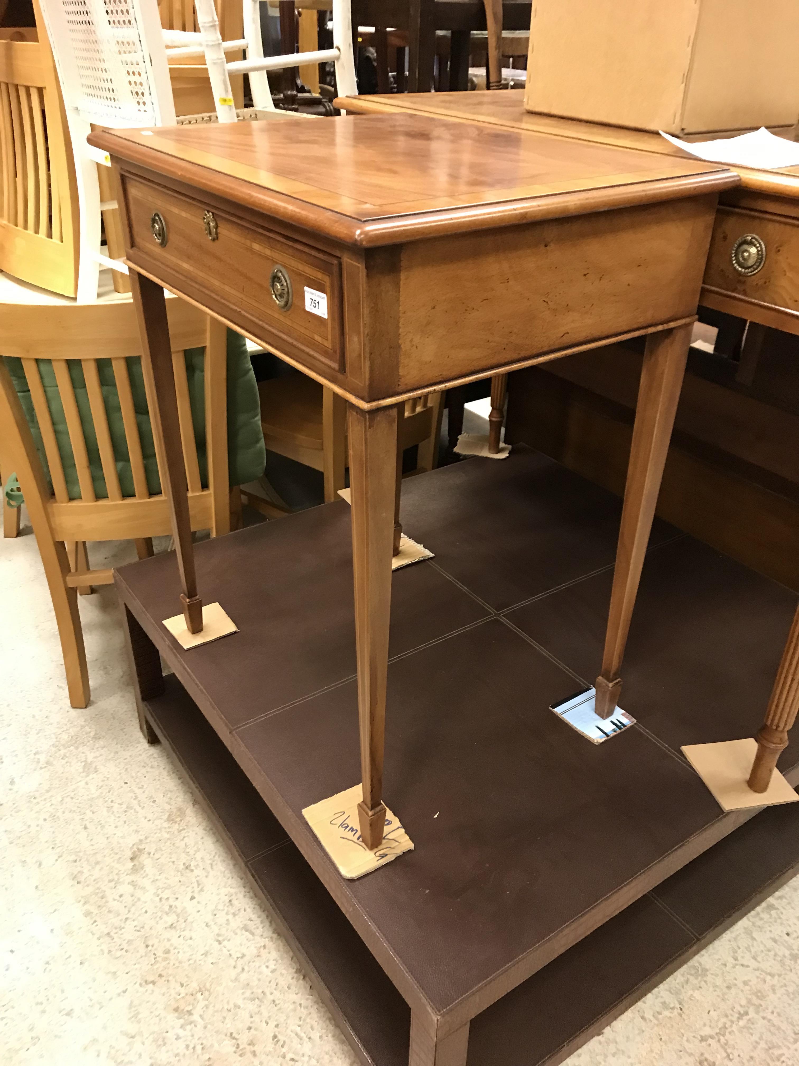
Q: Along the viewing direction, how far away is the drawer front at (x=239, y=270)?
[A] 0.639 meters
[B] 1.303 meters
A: [B] 1.303 meters
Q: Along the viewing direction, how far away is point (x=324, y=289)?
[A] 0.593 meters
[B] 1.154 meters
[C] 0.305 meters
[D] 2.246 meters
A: [B] 1.154 meters
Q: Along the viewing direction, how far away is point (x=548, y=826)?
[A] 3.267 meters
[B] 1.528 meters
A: [B] 1.528 meters
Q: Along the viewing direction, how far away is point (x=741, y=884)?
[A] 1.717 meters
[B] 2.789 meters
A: [A] 1.717 meters
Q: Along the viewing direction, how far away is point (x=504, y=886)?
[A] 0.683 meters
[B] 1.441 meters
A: [B] 1.441 meters
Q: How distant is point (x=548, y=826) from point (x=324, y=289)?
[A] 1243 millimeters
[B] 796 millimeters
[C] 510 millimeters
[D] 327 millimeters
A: [B] 796 millimeters
